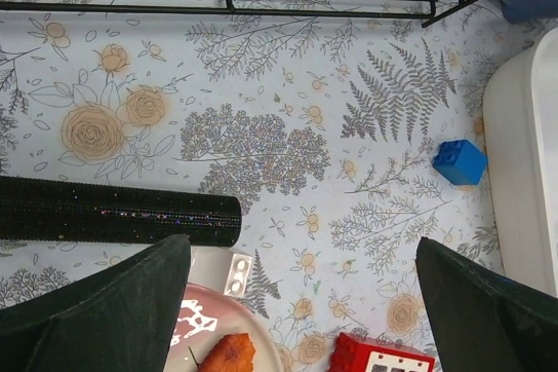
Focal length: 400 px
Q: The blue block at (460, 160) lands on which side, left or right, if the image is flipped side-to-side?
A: Left.
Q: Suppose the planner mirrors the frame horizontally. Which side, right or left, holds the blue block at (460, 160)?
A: Left.
